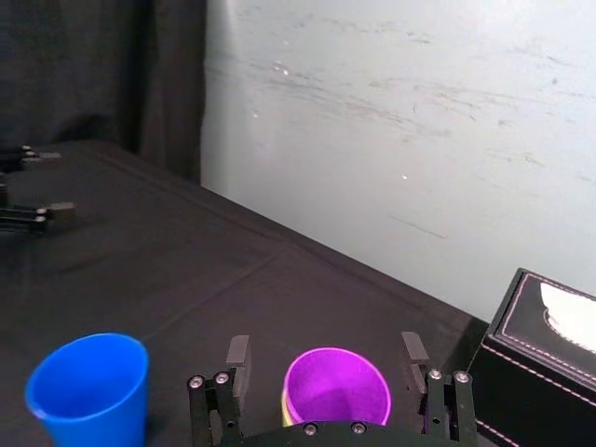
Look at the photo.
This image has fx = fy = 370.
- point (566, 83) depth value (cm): 50.4
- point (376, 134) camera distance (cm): 70.4
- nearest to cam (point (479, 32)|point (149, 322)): point (149, 322)
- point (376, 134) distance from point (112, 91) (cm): 55.2
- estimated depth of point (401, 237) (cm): 74.3
